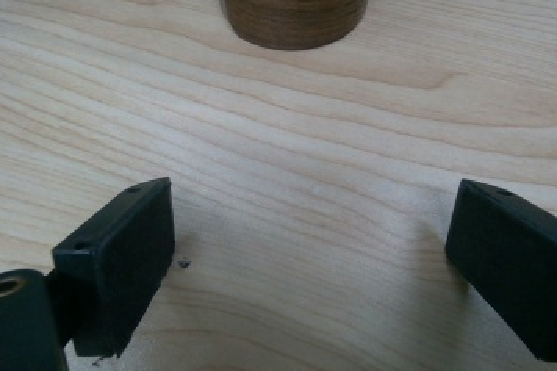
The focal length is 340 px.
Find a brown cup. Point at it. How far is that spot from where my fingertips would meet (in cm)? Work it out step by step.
Where the fingertips would meet: at (303, 202), depth ≈ 11.2 cm
Brown cup: at (280, 22), depth ≈ 12.8 cm
Forward = object depth - fingertip depth = 12.8 - 11.2 = 1.6 cm
Right of the fingertips ≈ -0.7 cm
Down from the fingertips ≈ -6.7 cm
Total distance = √(forward² + right² + down²) = √(1.6² + (-0.7)² + (-6.7)²) = 6.9 cm
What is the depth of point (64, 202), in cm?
10.9
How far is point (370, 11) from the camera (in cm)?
15.1
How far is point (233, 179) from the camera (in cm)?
11.2
